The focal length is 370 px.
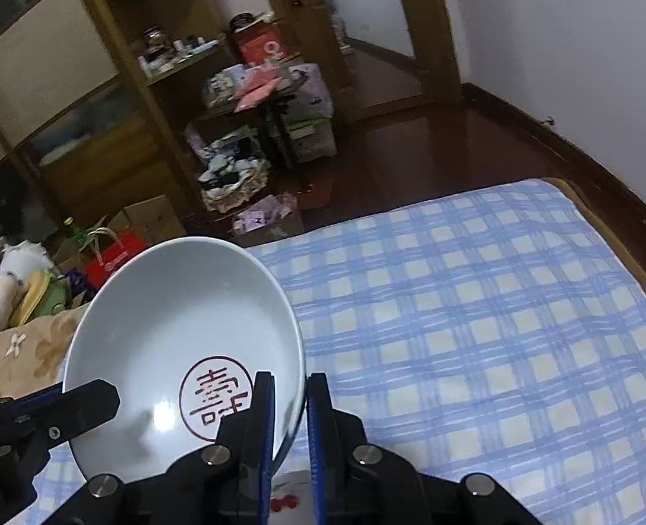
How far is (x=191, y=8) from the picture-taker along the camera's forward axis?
117.7cm

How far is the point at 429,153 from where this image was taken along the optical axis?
5.229 feet

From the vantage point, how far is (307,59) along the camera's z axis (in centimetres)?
171.6

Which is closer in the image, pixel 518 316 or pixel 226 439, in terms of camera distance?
pixel 226 439

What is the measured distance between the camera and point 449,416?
0.306 meters

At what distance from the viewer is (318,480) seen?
73mm

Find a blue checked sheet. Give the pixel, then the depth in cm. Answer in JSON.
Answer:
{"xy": [499, 347], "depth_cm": 34.0}

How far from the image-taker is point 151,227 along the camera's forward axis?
1.230m

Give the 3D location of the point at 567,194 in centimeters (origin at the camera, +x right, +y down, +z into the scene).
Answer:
(42.7, -12.5, 52.6)

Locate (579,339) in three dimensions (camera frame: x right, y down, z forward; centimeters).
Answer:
(27.7, 7.5, 31.5)

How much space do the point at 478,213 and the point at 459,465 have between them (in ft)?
1.147

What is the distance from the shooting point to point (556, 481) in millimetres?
224

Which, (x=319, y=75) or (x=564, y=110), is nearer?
(x=564, y=110)

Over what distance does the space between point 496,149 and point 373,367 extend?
4.939 ft

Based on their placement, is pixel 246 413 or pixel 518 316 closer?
pixel 246 413

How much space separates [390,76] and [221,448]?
8.504 feet

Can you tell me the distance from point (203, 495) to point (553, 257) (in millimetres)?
474

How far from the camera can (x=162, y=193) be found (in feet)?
4.811
